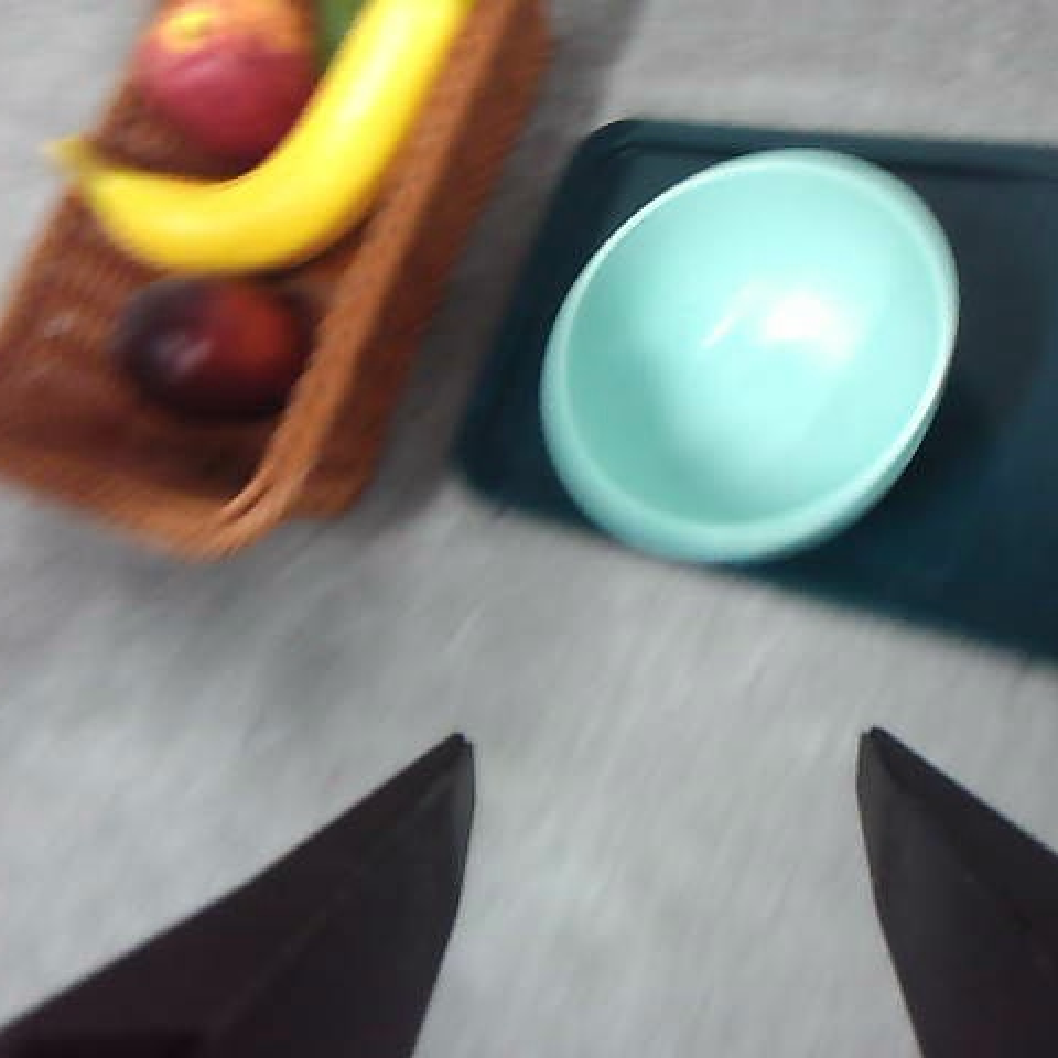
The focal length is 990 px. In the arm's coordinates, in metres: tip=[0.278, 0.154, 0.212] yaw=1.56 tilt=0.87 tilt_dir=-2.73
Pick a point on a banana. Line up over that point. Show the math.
Banana: pixel (294, 179)
Where the gripper would land: (944, 869)
Error right in the image ≈ -0.212 m
Error up in the image ≈ 0.255 m
Image right, in the arm's axes = (cos(yaw), sin(yaw)) = (cos(1.56), sin(1.56)) = (0.011, 1.000)
Image up, in the arm's axes = (-sin(yaw), cos(yaw)) = (-1.000, 0.011)
Move = error right × image right + error up × image up = -0.212 × (0.011, 1.000) + 0.255 × (-1.000, 0.011) = (-0.257, -0.209) m
Target = tip + move = (0.278, 0.154) + (-0.257, -0.209) = (0.021, -0.055) m
Distance to move = √((-0.257)² + (-0.209)²) = 0.331 m
Lined up to begin with (within 0.02 m)? 0.331 ≥ 0.02, so no
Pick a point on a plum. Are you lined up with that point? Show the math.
Plum: pixel (214, 344)
Where the gripper would land: (944, 869)
Error right in the image ≈ -0.234 m
Error up in the image ≈ 0.182 m
Image right, in the arm's axes = (cos(yaw), sin(yaw)) = (cos(1.56), sin(1.56)) = (0.011, 1.000)
Image up, in the arm's axes = (-sin(yaw), cos(yaw)) = (-1.000, 0.011)
Move = error right × image right + error up × image up = -0.234 × (0.011, 1.000) + 0.182 × (-1.000, 0.011) = (-0.185, -0.232) m
Target = tip + move = (0.278, 0.154) + (-0.185, -0.232) = (0.093, -0.078) m
Distance to move = √((-0.185)² + (-0.232)²) = 0.297 m
Lined up (within 0.02 m)? 0.297 ≥ 0.02, so no
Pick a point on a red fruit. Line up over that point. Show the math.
Red fruit: pixel (228, 67)
Where the gripper would land: (944, 869)
Error right in the image ≈ -0.233 m
Error up in the image ≈ 0.299 m
Image right, in the arm's axes = (cos(yaw), sin(yaw)) = (cos(1.56), sin(1.56)) = (0.011, 1.000)
Image up, in the arm's axes = (-sin(yaw), cos(yaw)) = (-1.000, 0.011)
Move = error right × image right + error up × image up = -0.233 × (0.011, 1.000) + 0.299 × (-1.000, 0.011) = (-0.302, -0.230) m
Target = tip + move = (0.278, 0.154) + (-0.302, -0.230) = (-0.024, -0.076) m
Distance to move = √((-0.302)² + (-0.230)²) = 0.380 m
Lined up to begin with (within 0.02 m)? 0.380 ≥ 0.02, so no
